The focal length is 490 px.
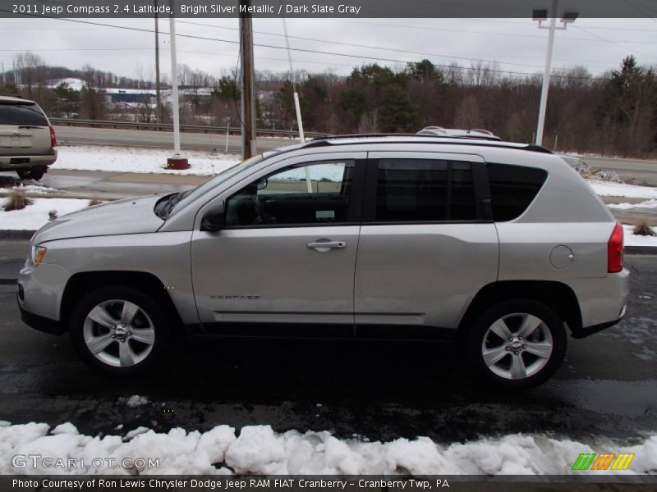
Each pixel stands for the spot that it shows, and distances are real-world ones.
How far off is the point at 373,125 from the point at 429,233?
148ft

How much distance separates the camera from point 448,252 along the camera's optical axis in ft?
11.4

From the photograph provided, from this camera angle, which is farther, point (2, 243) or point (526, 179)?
point (2, 243)

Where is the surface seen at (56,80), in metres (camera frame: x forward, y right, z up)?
(47.91, -26.70, 16.23)

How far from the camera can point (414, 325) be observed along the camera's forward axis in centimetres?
359

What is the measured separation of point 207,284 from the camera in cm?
356

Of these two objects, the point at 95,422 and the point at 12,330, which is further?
the point at 12,330

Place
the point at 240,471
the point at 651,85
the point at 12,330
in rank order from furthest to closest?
the point at 651,85
the point at 12,330
the point at 240,471

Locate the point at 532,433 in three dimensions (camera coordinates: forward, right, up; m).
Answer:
(3.20, 1.34, -1.23)

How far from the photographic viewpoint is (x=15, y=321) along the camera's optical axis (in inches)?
190

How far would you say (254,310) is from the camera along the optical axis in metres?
3.59

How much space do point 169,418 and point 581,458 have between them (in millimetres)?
2594

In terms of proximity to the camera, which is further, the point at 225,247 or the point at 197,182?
the point at 197,182

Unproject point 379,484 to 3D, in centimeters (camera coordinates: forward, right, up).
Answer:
(267, 28, -130)

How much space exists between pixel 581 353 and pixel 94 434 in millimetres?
4075

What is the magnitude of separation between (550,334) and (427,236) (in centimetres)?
116

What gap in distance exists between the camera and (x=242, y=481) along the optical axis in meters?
2.66

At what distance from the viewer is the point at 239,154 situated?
78.0ft

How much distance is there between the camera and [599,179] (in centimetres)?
2080

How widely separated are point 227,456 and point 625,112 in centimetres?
5678

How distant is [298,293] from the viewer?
3.55 metres

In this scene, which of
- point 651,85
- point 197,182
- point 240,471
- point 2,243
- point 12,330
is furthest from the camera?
point 651,85

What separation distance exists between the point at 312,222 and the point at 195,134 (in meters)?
34.5
